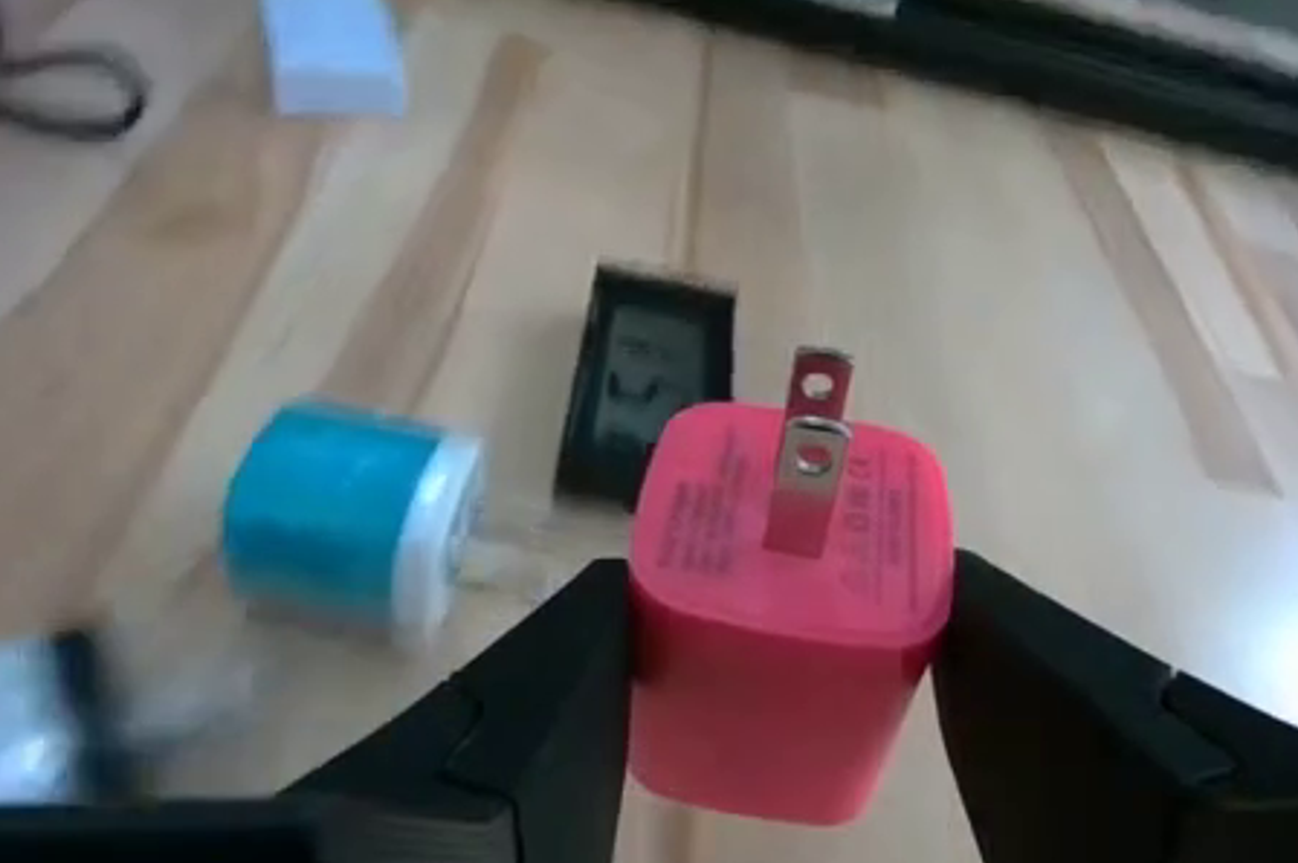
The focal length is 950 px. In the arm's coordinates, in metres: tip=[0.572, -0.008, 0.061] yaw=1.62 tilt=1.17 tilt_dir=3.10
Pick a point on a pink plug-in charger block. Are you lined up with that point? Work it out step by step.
Pink plug-in charger block: at (786, 606)
Where the gripper would land, going straight down: (806, 608)
Error right in the picture ~ -0.007 m
Error up in the picture ~ -0.011 m
Picture right, in the arm's axes = (cos(yaw), sin(yaw)) = (cos(1.62), sin(1.62)) = (-0.049, 0.999)
Picture up, in the arm's axes = (-sin(yaw), cos(yaw)) = (-0.999, -0.049)
Move = error right * picture right + error up * picture up = -0.007 * (-0.049, 0.999) + (-0.011) * (-0.999, -0.049) = (0.011, -0.006) m
Goal = tip + move = (0.572, -0.008) + (0.011, -0.006) = (0.583, -0.014) m
Length of the move = sqrt(0.011**2 + (-0.006)**2) = 0.013 m
Lined up (within 0.02 m)? 0.013 < 0.02, so yes
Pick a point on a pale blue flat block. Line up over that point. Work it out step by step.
Pale blue flat block: at (331, 41)
Where the gripper would land, going straight down: (806, 608)
Error right in the picture ~ -0.112 m
Error up in the picture ~ 0.200 m
Picture right, in the arm's axes = (cos(yaw), sin(yaw)) = (cos(1.62), sin(1.62)) = (-0.049, 0.999)
Picture up, in the arm's axes = (-sin(yaw), cos(yaw)) = (-0.999, -0.049)
Move = error right * picture right + error up * picture up = -0.112 * (-0.049, 0.999) + 0.200 * (-0.999, -0.049) = (-0.194, -0.122) m
Goal = tip + move = (0.572, -0.008) + (-0.194, -0.122) = (0.378, -0.130) m
Length of the move = sqrt((-0.194)**2 + (-0.122)**2) = 0.229 m
Lined up to begin with (within 0.02 m)? 0.229 >= 0.02, so no
